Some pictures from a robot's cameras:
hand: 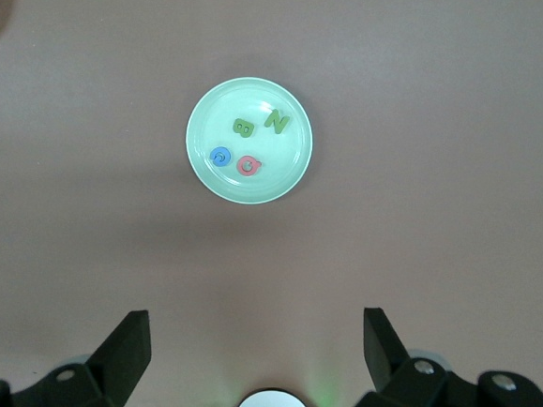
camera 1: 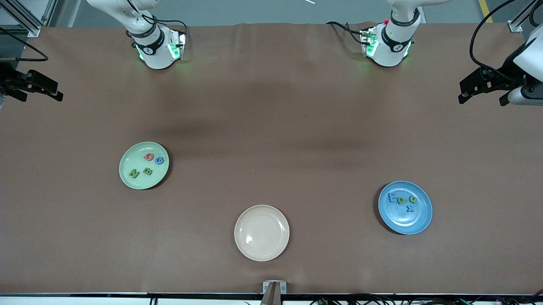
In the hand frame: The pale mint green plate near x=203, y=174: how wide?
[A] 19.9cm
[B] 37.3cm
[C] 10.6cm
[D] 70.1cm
[A] 19.9cm
